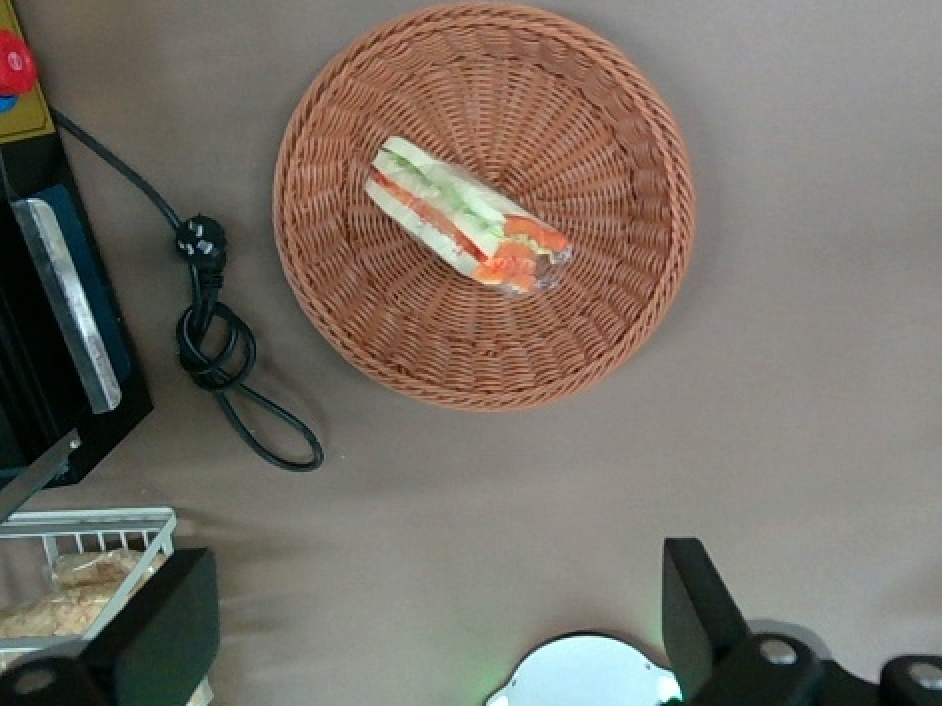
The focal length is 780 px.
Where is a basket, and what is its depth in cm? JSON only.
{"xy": [335, 317], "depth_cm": 56.8}
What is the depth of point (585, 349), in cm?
58.1
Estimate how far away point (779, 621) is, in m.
0.690
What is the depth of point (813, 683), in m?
0.098
